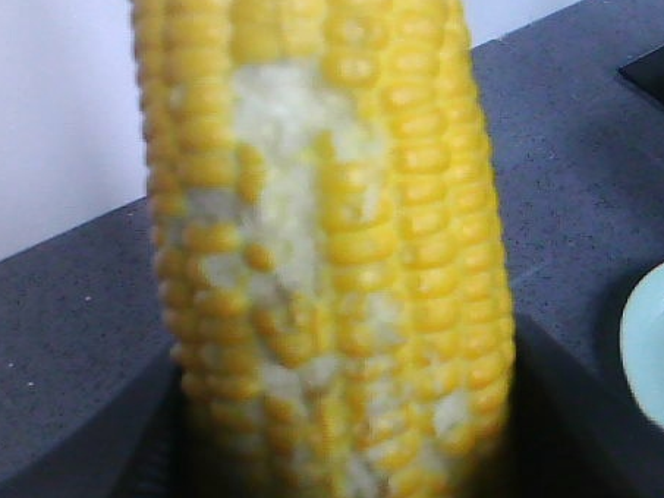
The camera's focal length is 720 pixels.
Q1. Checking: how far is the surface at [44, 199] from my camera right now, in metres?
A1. 0.530 metres

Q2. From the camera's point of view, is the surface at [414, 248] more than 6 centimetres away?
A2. yes

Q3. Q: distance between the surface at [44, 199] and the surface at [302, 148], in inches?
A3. 19.3 inches

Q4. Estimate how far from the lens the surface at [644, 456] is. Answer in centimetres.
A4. 7.7 centimetres

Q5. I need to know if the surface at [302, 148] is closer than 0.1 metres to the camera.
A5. yes

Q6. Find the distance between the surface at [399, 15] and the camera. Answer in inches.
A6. 3.4 inches

